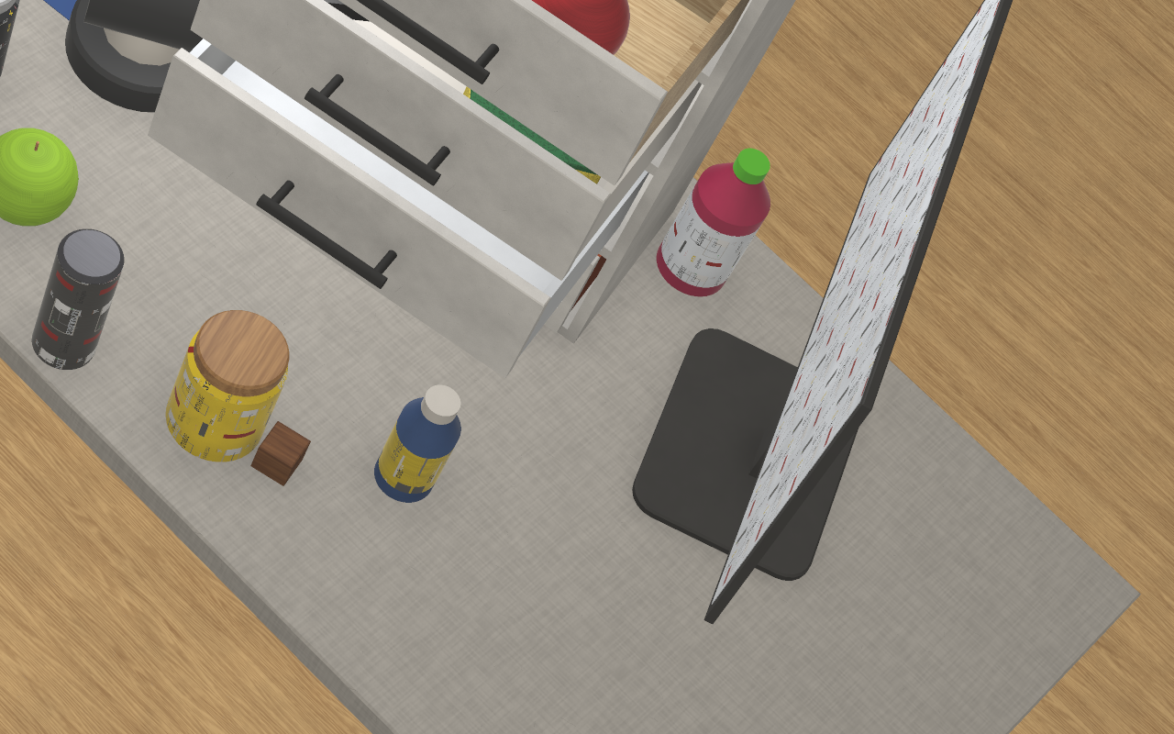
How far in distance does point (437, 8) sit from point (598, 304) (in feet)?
1.516

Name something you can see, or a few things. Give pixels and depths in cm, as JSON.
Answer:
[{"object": "monitor", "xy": [836, 366], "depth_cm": 223.0}, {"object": "jar", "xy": [227, 385], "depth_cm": 226.5}]

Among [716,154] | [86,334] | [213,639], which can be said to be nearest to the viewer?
[86,334]

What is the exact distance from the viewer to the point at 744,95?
393.5 cm

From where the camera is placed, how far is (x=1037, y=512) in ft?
8.549

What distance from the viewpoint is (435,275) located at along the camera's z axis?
2285 mm

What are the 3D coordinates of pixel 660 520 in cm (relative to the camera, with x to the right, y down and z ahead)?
(6.3, 13.2, 246.1)

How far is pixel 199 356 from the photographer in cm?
227.0

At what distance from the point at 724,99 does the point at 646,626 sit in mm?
445

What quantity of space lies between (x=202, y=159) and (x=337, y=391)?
0.238 m

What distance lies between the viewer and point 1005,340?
3841 mm

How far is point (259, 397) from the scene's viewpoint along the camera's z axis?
2.285 meters

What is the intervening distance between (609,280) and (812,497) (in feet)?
0.875

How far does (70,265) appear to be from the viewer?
225.2 centimetres

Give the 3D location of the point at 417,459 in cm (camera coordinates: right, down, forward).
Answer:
(-13.8, 7.5, 233.9)

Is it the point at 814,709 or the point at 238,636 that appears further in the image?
the point at 238,636

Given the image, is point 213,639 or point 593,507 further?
point 213,639

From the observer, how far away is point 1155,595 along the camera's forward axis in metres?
3.681
